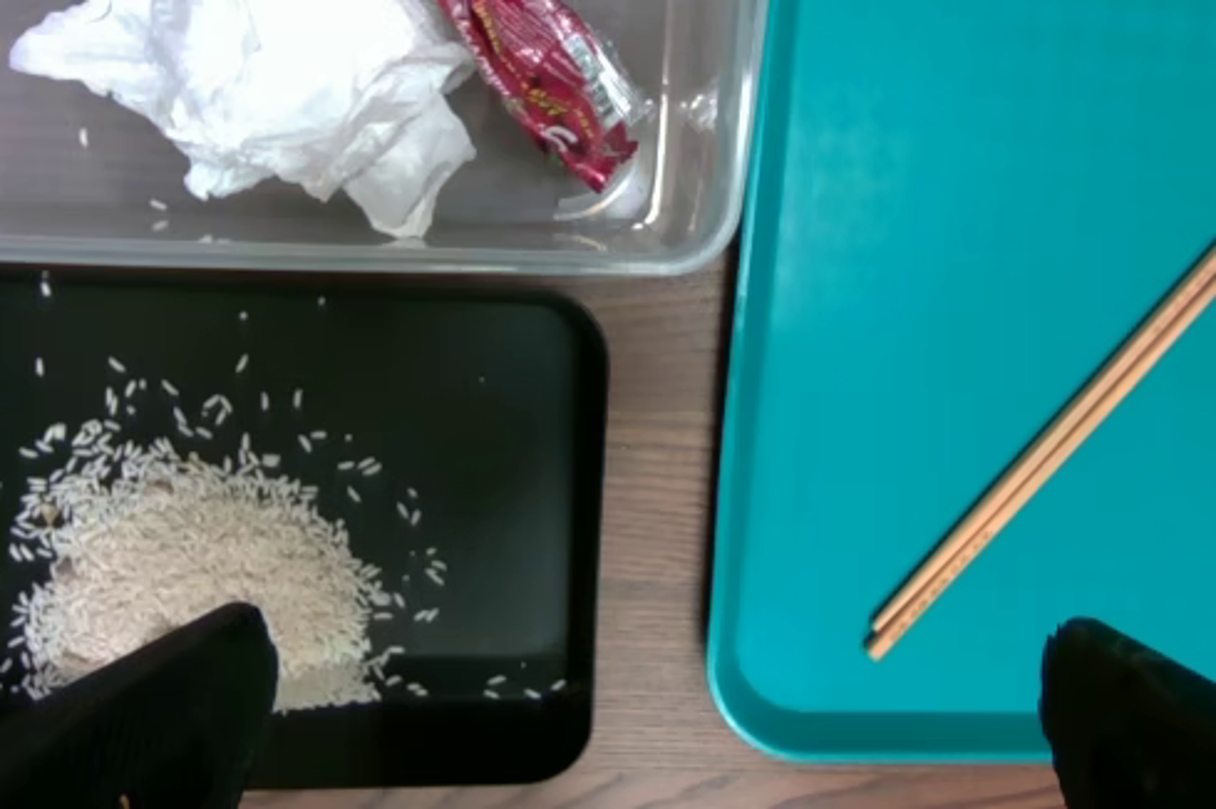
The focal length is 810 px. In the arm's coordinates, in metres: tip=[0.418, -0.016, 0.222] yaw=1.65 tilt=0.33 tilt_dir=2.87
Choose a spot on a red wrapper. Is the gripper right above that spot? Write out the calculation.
Red wrapper: at (547, 63)
Going straight down, the gripper lands at: (592, 369)
Offset right in the picture ≈ -0.017 m
Offset up in the picture ≈ 0.108 m
Picture right, in the arm's axes = (cos(yaw), sin(yaw)) = (cos(1.65), sin(1.65)) = (-0.079, 0.997)
Picture up, in the arm's axes = (-sin(yaw), cos(yaw)) = (-0.997, -0.079)
Move = offset right × picture right + offset up × picture up = -0.017 × (-0.079, 0.997) + 0.108 × (-0.997, -0.079) = (-0.106, -0.025) m
New position = tip + move = (0.418, -0.016) + (-0.106, -0.025) = (0.312, -0.041) m
Distance to move = √((-0.106)² + (-0.025)²) = 0.109 m
Lined up (within 0.02 m)? 0.109 ≥ 0.02, so no
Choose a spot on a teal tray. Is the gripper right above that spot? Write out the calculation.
Teal tray: at (1053, 80)
Going straight down, the gripper lands at: (592, 369)
Offset right in the picture ≈ 0.181 m
Offset up in the picture ≈ 0.115 m
Picture right, in the arm's axes = (cos(yaw), sin(yaw)) = (cos(1.65), sin(1.65)) = (-0.079, 0.997)
Picture up, in the arm's axes = (-sin(yaw), cos(yaw)) = (-0.997, -0.079)
Move = offset right × picture right + offset up × picture up = 0.181 × (-0.079, 0.997) + 0.115 × (-0.997, -0.079) = (-0.129, 0.171) m
New position = tip + move = (0.418, -0.016) + (-0.129, 0.171) = (0.289, 0.155) m
Distance to move = √((-0.129)² + 0.171²) = 0.214 m
Lined up (within 0.02 m)? 0.214 ≥ 0.02, so no
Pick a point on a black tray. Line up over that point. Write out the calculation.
Black tray: at (447, 373)
Going straight down, the gripper lands at: (592, 369)
Offset right in the picture ≈ -0.056 m
Offset up in the picture ≈ -0.001 m
Picture right, in the arm's axes = (cos(yaw), sin(yaw)) = (cos(1.65), sin(1.65)) = (-0.079, 0.997)
Picture up, in the arm's axes = (-sin(yaw), cos(yaw)) = (-0.997, -0.079)
Move = offset right × picture right + offset up × picture up = -0.056 × (-0.079, 0.997) + (-0.001) × (-0.997, -0.079) = (0.005, -0.056) m
New position = tip + move = (0.418, -0.016) + (0.005, -0.056) = (0.423, -0.072) m
Distance to move = √(0.005² + (-0.056)²) = 0.056 m
Lined up before moving (within 0.02 m)? 0.056 ≥ 0.02, so no
